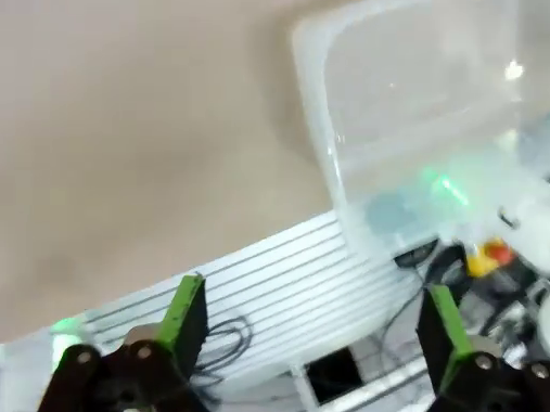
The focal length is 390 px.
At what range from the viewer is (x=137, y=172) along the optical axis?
328 millimetres

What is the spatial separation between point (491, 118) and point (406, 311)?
1.720 feet

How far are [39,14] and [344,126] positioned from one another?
0.940 ft

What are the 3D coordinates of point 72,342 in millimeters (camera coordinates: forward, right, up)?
(564, -335, -225)

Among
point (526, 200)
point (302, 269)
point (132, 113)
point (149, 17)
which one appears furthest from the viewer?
point (302, 269)

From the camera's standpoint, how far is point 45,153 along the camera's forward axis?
0.291 m

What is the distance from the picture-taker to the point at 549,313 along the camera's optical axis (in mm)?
389

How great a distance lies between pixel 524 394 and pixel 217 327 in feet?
2.062

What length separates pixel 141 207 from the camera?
346 millimetres

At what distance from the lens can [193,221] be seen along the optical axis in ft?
1.216

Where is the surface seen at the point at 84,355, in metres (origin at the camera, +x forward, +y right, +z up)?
(0.096, -0.053, -0.042)

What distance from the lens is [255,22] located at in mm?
291

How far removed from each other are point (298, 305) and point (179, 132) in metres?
0.459

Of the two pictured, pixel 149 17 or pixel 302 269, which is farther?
pixel 302 269

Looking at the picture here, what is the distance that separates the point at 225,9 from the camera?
279 millimetres

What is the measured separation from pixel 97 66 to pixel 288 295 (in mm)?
506

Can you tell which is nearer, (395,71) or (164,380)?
(164,380)

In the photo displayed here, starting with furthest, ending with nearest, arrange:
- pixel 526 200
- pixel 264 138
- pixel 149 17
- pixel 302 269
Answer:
pixel 302 269 → pixel 526 200 → pixel 264 138 → pixel 149 17

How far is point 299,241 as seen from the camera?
61.6 cm

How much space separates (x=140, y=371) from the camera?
9.2cm

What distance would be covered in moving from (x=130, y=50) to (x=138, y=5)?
3.5cm

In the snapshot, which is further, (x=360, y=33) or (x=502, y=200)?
(x=502, y=200)

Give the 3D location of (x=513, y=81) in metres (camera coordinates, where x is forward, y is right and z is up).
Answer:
(0.400, 0.289, 0.150)
